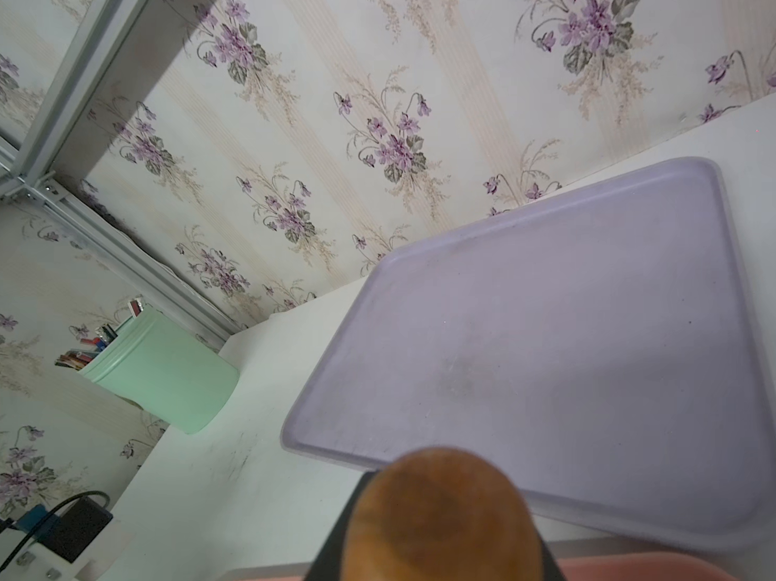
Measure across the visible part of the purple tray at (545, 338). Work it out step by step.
True size ~ 34.4 cm
Edge pixels: (303, 454), (756, 342)
Size in the image = sqrt((756 - 303)**2 + (454 - 342)**2) = 467 px
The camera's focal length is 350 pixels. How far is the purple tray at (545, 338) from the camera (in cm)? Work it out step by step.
Depth = focal length * true size / size in the image = 350 * 34.4 / 467 = 25.8 cm
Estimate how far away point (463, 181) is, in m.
0.448
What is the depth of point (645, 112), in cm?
36.0
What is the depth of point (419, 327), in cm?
36.2
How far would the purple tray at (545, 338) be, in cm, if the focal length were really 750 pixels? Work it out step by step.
Depth = focal length * true size / size in the image = 750 * 34.4 / 467 = 55.2 cm
